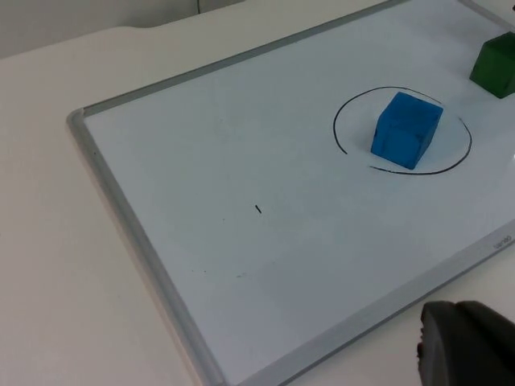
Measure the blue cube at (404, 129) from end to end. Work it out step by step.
Actual size ≈ 6.8 cm
Opposite edges: (392, 162), (417, 98)
Size in the image = √((417 − 392)² + (162 − 98)²) = 69 px
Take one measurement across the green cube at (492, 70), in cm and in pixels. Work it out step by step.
Actual size ≈ 6.1 cm
Opposite edges: (492, 39), (492, 93)
Size in the image = 93 − 39 = 54 px
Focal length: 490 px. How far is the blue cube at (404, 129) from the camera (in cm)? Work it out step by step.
Depth = focal length × actual size ÷ size in the image = 490 × 6.8 ÷ 69 = 48.3 cm
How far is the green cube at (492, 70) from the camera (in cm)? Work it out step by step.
Depth = focal length × actual size ÷ size in the image = 490 × 6.1 ÷ 54 = 55.4 cm
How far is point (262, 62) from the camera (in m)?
0.642
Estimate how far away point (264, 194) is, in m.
0.498
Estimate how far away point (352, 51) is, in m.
0.656
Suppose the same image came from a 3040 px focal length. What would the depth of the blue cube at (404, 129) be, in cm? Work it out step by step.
Depth = focal length × actual size ÷ size in the image = 3040 × 6.8 ÷ 69 = 299.6 cm
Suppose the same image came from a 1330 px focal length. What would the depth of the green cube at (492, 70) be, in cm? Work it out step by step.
Depth = focal length × actual size ÷ size in the image = 1330 × 6.1 ÷ 54 = 150.2 cm
